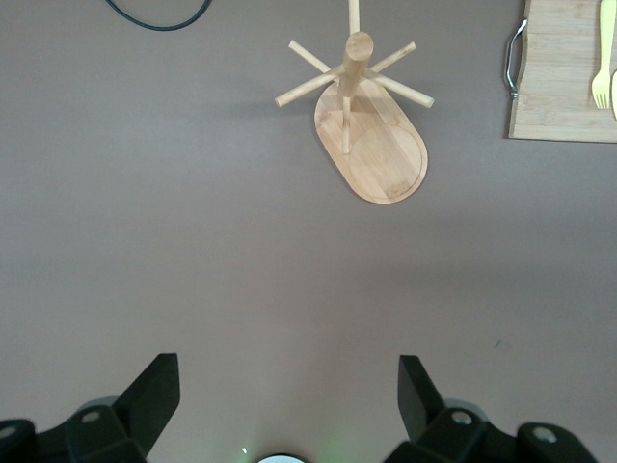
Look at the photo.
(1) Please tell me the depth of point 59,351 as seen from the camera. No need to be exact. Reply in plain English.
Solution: The depth of point 59,351 is 700mm.
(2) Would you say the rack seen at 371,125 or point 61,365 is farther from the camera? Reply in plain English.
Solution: In this photo, of the rack seen at 371,125 and point 61,365, the more distant one is point 61,365.
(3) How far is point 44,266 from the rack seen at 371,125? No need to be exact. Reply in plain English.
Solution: A straight line from point 44,266 to the rack seen at 371,125 would be 629mm long.
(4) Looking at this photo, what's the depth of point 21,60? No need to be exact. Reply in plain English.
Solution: The depth at point 21,60 is 610mm.
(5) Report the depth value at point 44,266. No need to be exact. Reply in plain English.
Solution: Point 44,266 appears at a camera distance of 671mm.
